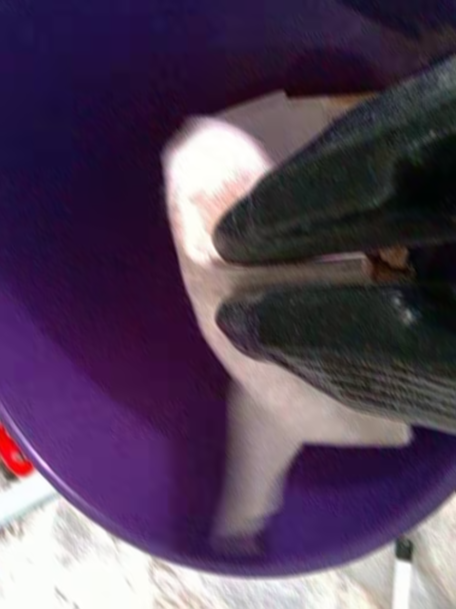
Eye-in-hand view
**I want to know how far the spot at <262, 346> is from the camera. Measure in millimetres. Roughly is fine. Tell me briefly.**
Around 75 mm.

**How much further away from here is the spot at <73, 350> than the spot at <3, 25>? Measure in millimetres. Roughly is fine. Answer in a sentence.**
The gap is 100 mm.

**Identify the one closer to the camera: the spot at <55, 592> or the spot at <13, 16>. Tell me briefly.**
Should be the spot at <13, 16>.

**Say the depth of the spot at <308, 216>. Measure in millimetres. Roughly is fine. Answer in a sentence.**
Its depth is about 67 mm.

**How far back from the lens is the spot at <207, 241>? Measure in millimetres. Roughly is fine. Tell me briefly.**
Estimated at 111 mm.

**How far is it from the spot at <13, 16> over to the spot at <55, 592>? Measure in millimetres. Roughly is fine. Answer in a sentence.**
My estimate is 1532 mm.

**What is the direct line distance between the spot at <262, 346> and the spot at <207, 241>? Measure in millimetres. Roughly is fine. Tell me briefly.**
About 43 mm, straight-line.

